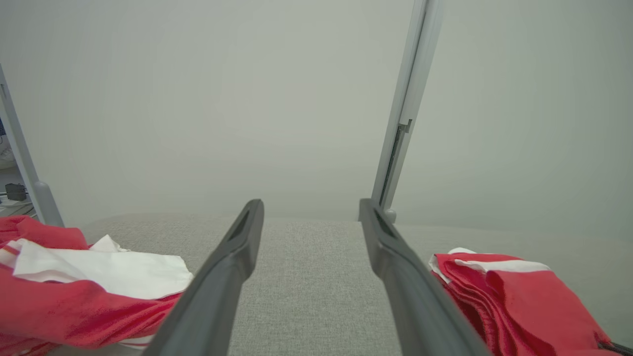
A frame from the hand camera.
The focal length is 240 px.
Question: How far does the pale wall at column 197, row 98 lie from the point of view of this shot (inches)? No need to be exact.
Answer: 24

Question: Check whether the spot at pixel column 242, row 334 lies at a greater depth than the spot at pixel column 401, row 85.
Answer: no

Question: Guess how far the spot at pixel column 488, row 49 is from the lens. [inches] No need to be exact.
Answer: 22

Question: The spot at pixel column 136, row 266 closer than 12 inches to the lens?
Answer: yes

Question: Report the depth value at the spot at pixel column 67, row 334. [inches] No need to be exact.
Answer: 6

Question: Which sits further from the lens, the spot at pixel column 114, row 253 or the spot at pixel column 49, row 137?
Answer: spot at pixel column 49, row 137

